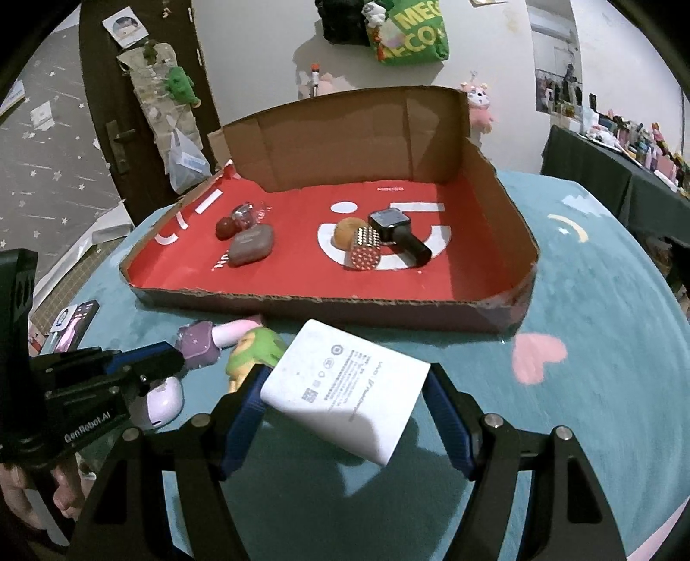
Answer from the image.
pixel x=458, y=437 z-depth ... 7.2 centimetres
Euclidean pixel x=161, y=365–pixel x=542, y=341 ... 26.4 centimetres
pixel x=163, y=354–pixel x=196, y=269 distance ... 14.7 centimetres
real distance pixel x=458, y=437 to pixel x=199, y=335 ... 18.4 centimetres
